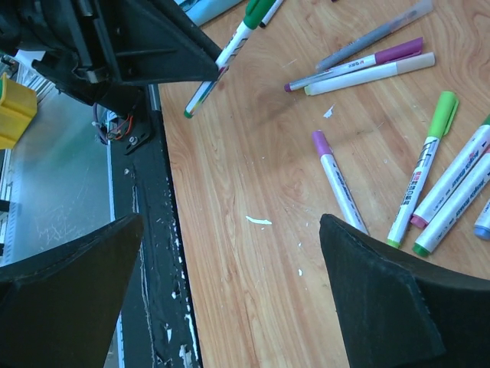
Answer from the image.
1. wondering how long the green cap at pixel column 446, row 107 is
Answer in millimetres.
40
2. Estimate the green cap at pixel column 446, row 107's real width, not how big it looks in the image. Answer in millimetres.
15
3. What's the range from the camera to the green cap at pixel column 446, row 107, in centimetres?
24.6
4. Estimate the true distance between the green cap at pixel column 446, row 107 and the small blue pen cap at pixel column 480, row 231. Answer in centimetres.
10.3
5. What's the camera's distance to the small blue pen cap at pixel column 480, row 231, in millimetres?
212
